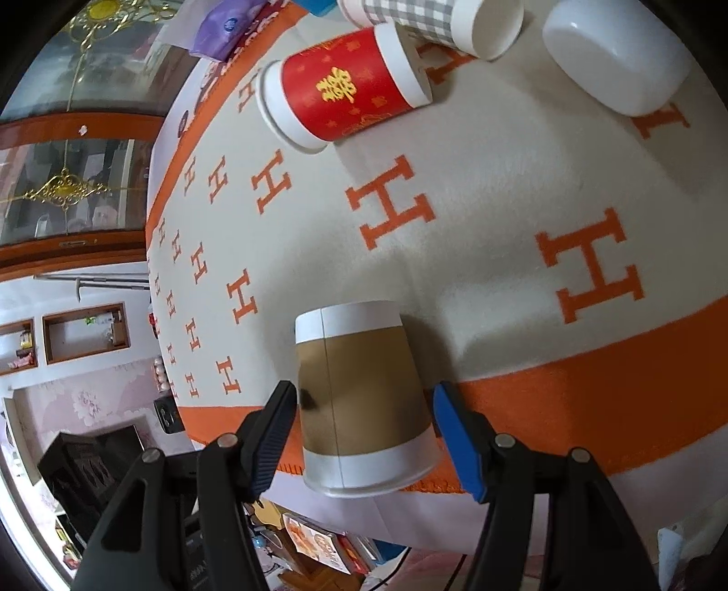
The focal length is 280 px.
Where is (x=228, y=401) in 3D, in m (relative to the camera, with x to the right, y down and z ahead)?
(-0.170, 0.110, 0.305)

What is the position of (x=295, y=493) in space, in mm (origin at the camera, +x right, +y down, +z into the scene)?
(-76, 198, 253)

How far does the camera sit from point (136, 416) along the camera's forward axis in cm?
115.7

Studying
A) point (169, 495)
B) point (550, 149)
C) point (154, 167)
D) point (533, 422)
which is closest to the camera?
point (169, 495)

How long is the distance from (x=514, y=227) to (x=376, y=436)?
0.110m

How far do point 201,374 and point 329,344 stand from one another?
0.336m

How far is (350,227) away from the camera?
0.165 m

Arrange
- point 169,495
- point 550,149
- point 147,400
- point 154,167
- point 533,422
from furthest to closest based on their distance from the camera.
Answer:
point 147,400 → point 154,167 → point 533,422 → point 550,149 → point 169,495

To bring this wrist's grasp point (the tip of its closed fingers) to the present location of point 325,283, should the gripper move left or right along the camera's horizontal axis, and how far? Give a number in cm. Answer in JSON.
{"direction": "left", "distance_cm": 2.7}

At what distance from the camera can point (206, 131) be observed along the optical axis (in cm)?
28.1

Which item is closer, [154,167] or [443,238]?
[443,238]

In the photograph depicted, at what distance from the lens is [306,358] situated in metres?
0.119

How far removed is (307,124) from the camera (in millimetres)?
116

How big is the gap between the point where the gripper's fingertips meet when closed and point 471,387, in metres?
0.055

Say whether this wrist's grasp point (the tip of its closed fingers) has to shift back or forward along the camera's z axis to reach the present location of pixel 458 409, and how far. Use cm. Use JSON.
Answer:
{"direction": "back", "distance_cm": 3.5}

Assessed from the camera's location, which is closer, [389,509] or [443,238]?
[443,238]

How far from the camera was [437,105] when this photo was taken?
12.0 cm

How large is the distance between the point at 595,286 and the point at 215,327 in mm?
345

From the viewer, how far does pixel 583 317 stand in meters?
0.098

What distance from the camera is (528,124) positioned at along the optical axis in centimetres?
9.6

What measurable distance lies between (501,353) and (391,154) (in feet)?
0.407

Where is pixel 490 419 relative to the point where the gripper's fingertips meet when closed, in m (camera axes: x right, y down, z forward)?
(0.065, 0.020, 0.000)

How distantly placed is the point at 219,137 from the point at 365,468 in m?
0.366

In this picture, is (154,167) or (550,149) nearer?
(550,149)

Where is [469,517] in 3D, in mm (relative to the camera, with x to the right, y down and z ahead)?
(71, 138, 141)

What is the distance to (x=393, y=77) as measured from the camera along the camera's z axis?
9.0cm

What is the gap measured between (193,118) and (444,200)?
47.3 centimetres
